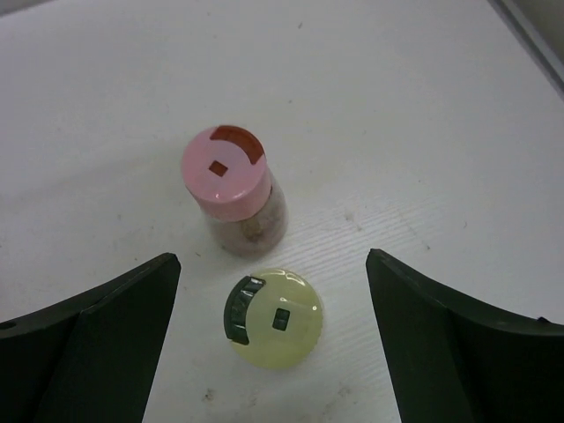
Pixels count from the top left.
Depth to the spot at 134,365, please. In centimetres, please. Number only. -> 10.5
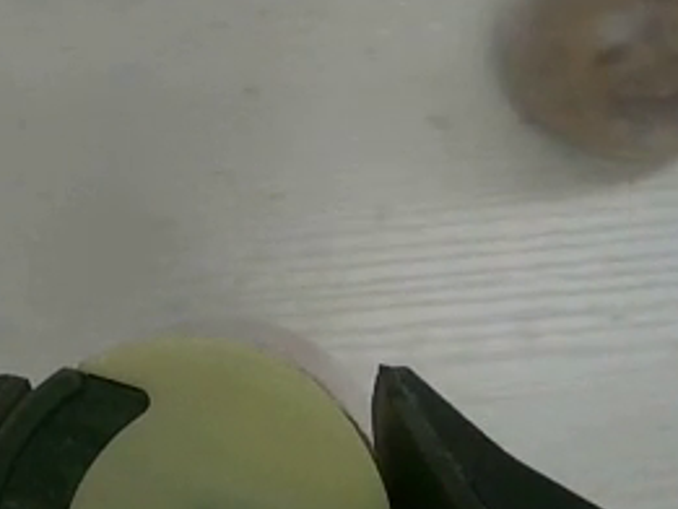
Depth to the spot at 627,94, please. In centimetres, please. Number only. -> 24.9
